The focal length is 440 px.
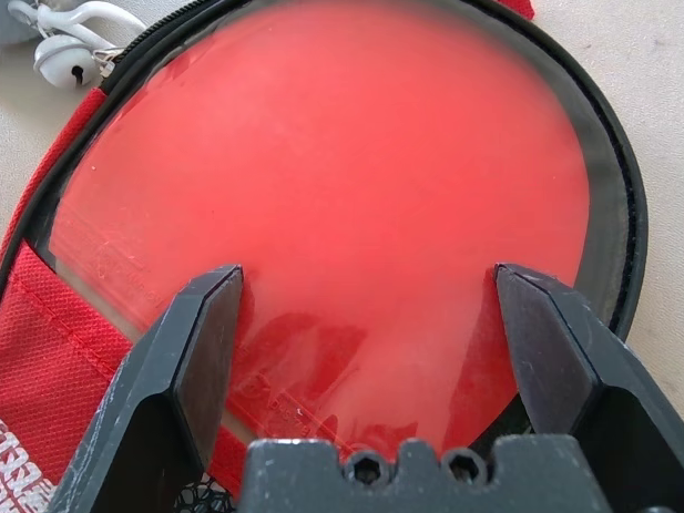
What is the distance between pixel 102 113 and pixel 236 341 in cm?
9.0

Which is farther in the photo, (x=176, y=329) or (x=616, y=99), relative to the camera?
(x=616, y=99)

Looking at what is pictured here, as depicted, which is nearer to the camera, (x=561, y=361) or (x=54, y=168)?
(x=561, y=361)

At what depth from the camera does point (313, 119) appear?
0.486 ft

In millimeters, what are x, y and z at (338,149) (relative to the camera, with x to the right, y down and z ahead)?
(-1, -36, 145)

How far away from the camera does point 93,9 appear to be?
0.528 feet

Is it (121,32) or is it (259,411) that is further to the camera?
(121,32)

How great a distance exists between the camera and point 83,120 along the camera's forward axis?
142mm

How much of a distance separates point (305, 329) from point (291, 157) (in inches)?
2.22

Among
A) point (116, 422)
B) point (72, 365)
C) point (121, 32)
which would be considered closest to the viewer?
point (116, 422)

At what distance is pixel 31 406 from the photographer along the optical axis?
0.114m

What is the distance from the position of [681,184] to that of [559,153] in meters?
0.039

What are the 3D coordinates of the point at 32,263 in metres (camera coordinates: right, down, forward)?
(-0.092, 0.002, 0.126)

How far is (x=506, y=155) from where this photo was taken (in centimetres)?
14.8

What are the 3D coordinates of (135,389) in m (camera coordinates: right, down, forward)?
(-0.035, 0.023, 0.073)

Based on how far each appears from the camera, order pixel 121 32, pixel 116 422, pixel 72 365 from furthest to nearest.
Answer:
pixel 121 32
pixel 72 365
pixel 116 422

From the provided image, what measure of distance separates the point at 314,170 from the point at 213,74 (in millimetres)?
52

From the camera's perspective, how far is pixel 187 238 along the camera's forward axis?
0.133m

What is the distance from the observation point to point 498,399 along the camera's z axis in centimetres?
12.3

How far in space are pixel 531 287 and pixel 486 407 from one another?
0.128ft

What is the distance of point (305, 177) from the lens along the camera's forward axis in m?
0.141

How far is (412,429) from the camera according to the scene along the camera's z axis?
4.73 inches

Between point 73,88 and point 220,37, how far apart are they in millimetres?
64
